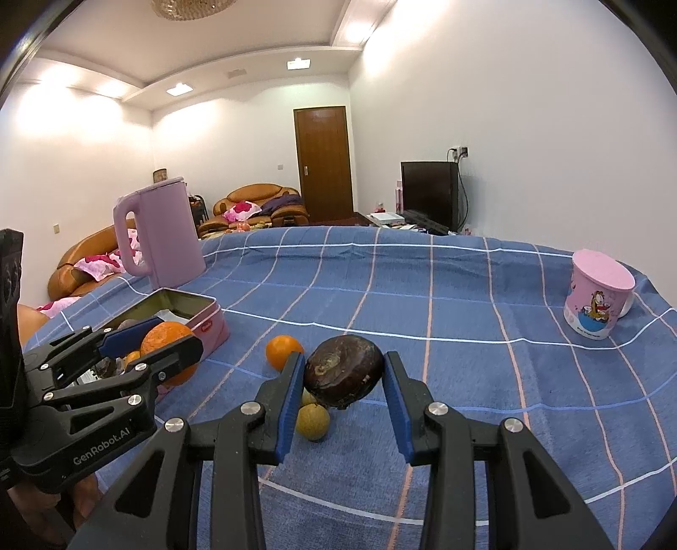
### Moving sideways at a steady speed, the pink kettle would exit the picture quickest by heading which way, right or left?
Left

### The pink kettle lands on which side, right or left, if the image is flipped top-to-bottom?
Left

### If you ran a tape measure from the lens to each object, which of the dark brown round fruit at (344, 369) or the small yellowish-brown round fruit at (313, 417) would give the larger reading?
The small yellowish-brown round fruit

